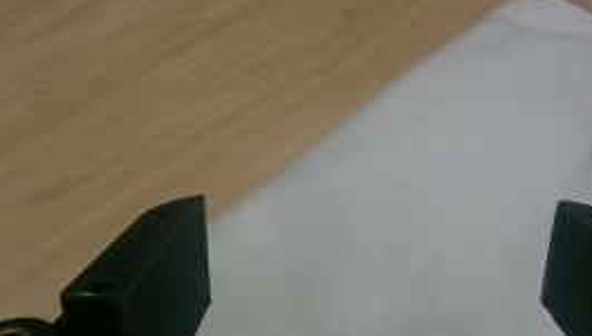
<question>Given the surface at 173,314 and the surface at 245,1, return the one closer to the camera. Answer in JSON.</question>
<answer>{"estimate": "surface at 173,314"}</answer>
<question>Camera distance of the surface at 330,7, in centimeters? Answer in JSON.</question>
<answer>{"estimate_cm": 32.0}</answer>
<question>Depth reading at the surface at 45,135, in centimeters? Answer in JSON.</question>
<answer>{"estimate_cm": 22.9}</answer>
